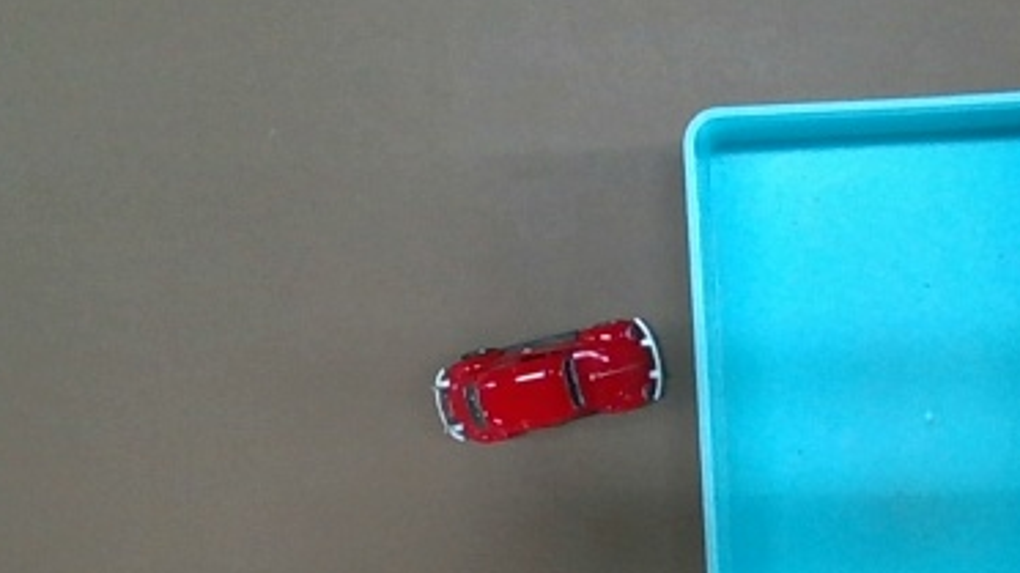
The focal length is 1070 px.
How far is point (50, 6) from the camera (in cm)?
53.1
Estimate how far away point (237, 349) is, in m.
0.56
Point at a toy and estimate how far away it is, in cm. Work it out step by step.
Pixel: (544, 382)
Edges: (441, 408), (660, 357)
Size in pixels = √((660 − 441)² + (408 − 357)²) = 225 px
Real size ≈ 11.7 cm
Distance = focal length × real size ÷ size in pixels = 1070 × 11.7 ÷ 225 = 55.6 cm
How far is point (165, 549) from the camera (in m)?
0.58
